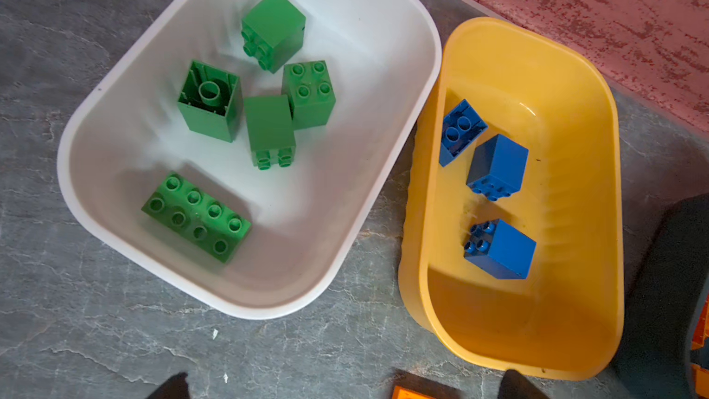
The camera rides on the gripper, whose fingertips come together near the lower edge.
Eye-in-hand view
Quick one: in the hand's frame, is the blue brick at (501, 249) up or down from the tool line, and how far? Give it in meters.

The TCP, moving up or down in the tool frame to center on the blue brick at (501, 249), needs to go 0.049 m down.

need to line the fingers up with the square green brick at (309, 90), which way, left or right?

Looks like left.

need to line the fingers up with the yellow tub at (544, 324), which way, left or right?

Looks like right.

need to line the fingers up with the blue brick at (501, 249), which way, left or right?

Looks like right.

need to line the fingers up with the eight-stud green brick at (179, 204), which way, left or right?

Looks like left.

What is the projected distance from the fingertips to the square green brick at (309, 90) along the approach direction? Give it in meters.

0.175 m.

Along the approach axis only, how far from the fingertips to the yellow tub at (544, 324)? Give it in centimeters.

13.7 cm more.

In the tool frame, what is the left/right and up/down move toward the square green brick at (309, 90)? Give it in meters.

Shift 0.022 m to the left and 0.059 m up.

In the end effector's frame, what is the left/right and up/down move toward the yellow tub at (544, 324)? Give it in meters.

The alignment correction needed for the yellow tub at (544, 324) in gripper coordinates is 0.174 m to the right and 0.115 m down.

